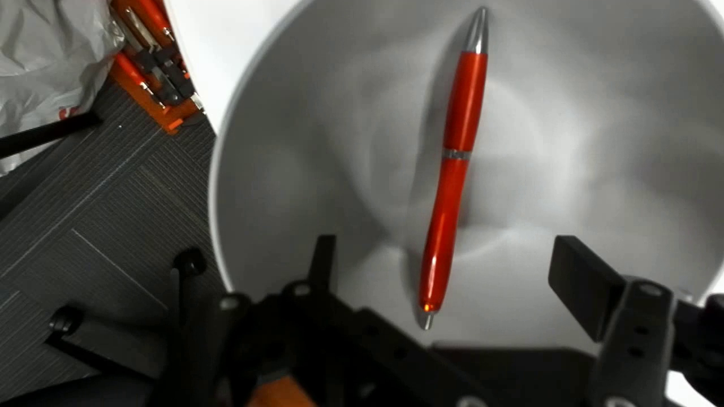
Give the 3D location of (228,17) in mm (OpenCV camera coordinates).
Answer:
(-54, -75, 165)

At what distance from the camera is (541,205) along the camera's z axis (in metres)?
0.193

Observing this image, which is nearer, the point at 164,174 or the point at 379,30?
the point at 379,30

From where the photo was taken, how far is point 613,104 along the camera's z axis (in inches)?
6.31

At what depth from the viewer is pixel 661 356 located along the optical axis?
0.272 ft

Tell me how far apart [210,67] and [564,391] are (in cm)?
16.4

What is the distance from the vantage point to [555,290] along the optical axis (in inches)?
6.28

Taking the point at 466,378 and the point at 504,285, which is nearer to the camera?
the point at 466,378

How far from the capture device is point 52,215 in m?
1.004

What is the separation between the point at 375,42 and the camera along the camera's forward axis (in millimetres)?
150

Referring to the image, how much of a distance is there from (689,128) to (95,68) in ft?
3.072

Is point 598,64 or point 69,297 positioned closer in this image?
point 598,64

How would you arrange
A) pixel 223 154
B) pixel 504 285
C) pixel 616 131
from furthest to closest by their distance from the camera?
1. pixel 504 285
2. pixel 616 131
3. pixel 223 154

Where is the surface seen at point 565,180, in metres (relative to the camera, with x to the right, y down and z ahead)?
(0.090, -0.011, 0.186)

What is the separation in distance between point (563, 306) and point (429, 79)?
11.4 cm

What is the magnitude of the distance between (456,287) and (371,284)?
44mm

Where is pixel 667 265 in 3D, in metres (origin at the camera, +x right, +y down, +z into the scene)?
(0.113, 0.023, 0.155)

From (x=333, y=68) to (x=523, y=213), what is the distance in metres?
0.113

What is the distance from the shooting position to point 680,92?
13.8cm

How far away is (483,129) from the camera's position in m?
0.183

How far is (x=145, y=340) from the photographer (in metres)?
1.140

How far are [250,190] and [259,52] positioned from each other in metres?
0.045

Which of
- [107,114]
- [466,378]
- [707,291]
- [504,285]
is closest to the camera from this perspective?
[466,378]
